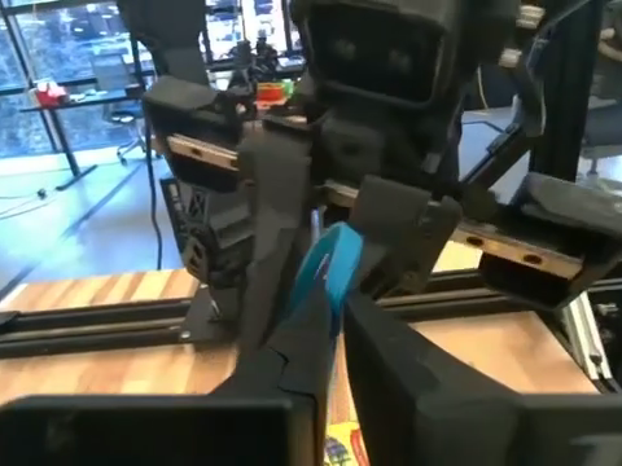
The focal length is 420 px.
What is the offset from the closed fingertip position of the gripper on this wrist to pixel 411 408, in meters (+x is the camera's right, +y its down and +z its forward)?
(0.007, 0.005, -0.049)

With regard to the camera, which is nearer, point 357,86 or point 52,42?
point 357,86

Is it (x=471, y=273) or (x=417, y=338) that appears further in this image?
(x=471, y=273)

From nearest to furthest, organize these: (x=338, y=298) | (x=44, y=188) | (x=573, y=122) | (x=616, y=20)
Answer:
(x=338, y=298)
(x=573, y=122)
(x=616, y=20)
(x=44, y=188)

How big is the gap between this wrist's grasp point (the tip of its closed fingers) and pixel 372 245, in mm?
41

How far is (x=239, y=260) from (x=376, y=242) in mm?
341

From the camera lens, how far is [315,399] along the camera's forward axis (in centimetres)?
5.6

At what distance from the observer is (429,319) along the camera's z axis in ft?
1.661

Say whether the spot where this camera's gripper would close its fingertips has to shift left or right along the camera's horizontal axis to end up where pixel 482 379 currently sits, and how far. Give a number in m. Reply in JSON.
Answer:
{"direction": "right", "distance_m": 0.018}

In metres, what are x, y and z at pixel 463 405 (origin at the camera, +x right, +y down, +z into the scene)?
(0.017, 0.019, 0.047)

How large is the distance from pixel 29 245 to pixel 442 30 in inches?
134.76

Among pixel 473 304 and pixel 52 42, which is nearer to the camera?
pixel 473 304

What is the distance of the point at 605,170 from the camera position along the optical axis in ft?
9.063

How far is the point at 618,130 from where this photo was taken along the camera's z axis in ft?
7.209

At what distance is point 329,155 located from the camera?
0.533ft

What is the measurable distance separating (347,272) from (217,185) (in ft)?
0.390

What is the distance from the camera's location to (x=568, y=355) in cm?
43.4

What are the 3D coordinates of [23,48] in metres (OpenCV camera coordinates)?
(-2.770, -1.782, 3.950)

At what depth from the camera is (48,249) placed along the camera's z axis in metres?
2.777

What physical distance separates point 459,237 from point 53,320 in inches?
23.05

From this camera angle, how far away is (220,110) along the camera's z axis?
17.8 centimetres

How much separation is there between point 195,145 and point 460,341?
393 mm

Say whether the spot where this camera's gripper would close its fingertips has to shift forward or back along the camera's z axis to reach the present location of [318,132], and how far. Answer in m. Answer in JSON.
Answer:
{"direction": "forward", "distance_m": 0.048}

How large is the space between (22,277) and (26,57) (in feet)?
8.876

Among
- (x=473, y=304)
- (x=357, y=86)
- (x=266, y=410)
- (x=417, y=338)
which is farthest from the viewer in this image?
(x=473, y=304)

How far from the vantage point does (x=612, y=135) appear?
2.204 m

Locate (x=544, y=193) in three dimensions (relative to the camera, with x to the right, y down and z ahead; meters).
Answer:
(0.073, -0.012, 0.132)
